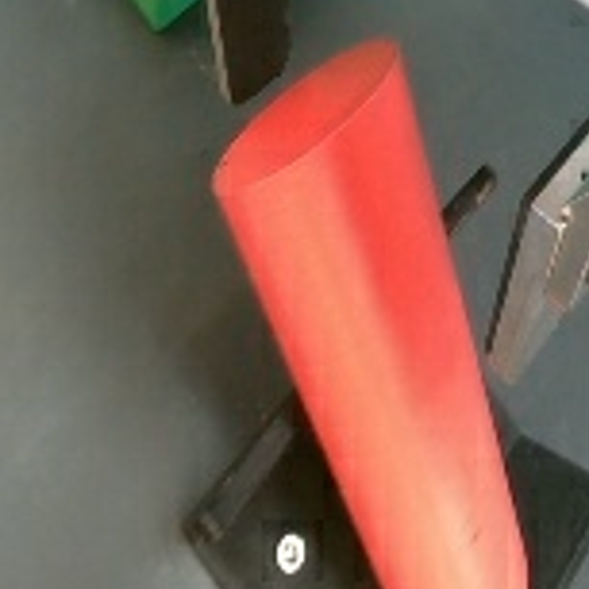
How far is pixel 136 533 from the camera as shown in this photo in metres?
0.211

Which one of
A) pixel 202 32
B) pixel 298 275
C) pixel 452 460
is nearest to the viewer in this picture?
pixel 298 275

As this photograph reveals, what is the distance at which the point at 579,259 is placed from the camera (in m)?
0.106

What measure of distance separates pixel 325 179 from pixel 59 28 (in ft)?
0.549

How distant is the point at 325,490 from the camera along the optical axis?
223mm

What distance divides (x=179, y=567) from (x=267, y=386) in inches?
2.29

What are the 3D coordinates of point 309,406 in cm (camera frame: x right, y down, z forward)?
(0.4, 2.2, 15.6)

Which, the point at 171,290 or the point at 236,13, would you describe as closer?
the point at 236,13

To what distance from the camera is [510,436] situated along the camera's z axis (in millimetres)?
247

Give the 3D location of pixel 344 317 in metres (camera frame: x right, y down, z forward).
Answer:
(0.012, 0.004, 0.138)

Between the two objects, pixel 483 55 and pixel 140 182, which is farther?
pixel 483 55

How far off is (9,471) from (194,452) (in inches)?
2.38

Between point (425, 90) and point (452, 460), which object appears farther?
point (425, 90)

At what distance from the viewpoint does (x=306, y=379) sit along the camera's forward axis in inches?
5.92

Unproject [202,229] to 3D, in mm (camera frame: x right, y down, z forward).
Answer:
(-36, -19, 242)

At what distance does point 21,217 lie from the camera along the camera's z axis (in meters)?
0.226

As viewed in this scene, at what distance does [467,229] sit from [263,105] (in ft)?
0.333

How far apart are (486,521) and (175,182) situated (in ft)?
0.495

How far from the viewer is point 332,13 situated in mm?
281

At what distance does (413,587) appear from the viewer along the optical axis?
17.6 centimetres

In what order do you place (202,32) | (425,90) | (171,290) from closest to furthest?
(171,290)
(202,32)
(425,90)

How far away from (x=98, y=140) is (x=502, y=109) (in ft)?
0.622

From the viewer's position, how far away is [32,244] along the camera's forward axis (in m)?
0.225
